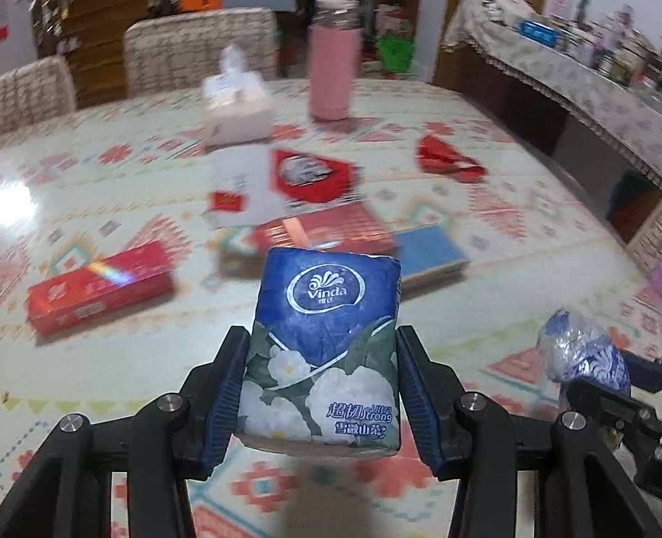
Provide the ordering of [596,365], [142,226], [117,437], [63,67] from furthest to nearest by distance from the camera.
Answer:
[63,67], [142,226], [596,365], [117,437]

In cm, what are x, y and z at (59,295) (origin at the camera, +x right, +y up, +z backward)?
(-22.0, -2.6, -22.0)

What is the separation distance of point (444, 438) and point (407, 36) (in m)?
3.652

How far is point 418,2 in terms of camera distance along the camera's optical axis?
8.359ft

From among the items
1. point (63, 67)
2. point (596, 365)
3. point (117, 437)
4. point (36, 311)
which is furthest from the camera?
point (63, 67)

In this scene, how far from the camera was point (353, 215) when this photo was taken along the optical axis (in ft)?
0.849

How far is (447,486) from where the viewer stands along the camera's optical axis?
18.3 centimetres

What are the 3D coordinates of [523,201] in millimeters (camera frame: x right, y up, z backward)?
(251, 84, -400)

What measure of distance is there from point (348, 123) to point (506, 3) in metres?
1.559

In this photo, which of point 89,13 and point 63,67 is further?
point 89,13

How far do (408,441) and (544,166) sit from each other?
490mm

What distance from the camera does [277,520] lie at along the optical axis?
6.49 inches

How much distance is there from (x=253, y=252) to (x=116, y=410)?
17.7cm

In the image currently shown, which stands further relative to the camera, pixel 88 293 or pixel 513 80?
pixel 513 80

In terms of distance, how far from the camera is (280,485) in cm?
18.0

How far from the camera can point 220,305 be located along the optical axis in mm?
266

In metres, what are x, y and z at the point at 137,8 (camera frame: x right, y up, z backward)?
(-1.871, 2.480, -2.274)

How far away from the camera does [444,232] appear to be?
345mm

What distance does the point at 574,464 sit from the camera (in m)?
0.054

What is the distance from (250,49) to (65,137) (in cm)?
55.3

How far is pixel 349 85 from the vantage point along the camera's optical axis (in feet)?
1.529

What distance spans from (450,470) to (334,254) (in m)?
0.086
